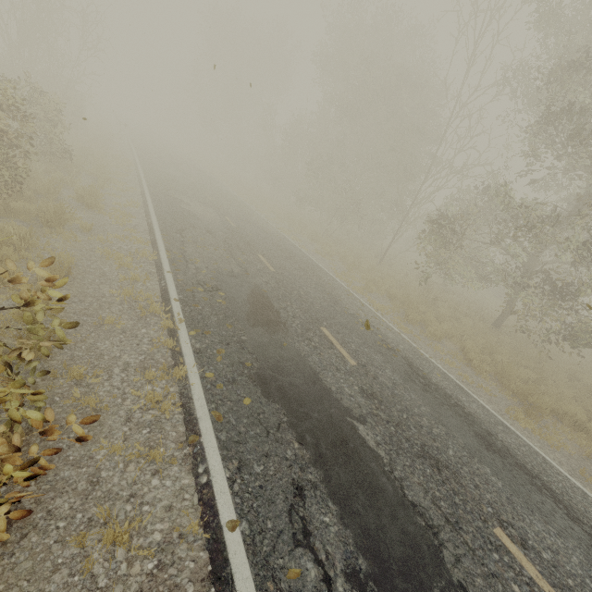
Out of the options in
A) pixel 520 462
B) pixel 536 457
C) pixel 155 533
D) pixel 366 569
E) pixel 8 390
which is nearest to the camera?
pixel 8 390

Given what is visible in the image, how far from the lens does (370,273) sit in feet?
55.3

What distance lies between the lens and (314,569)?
3064 millimetres

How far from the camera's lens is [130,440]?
3.75 meters

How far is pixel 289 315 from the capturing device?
311 inches

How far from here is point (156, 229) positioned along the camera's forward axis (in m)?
10.3

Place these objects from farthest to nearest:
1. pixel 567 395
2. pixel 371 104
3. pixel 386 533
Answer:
1. pixel 371 104
2. pixel 567 395
3. pixel 386 533

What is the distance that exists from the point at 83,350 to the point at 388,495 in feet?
16.7

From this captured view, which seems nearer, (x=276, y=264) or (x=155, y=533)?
(x=155, y=533)

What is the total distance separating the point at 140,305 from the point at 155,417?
109 inches

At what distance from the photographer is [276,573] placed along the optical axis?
293 centimetres

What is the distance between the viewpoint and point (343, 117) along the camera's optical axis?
2184cm

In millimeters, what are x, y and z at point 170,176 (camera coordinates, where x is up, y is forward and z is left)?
(8208, 20281, 8588)

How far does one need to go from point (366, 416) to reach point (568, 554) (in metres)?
3.30

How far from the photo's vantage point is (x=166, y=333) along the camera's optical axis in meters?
5.78

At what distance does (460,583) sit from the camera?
11.2 feet

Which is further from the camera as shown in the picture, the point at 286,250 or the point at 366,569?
the point at 286,250

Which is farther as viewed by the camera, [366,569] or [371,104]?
[371,104]

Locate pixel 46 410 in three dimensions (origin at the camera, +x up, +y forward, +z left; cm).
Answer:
(-92, 237, 200)

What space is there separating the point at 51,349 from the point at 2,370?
2.82 meters

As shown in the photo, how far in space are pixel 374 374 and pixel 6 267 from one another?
761 cm
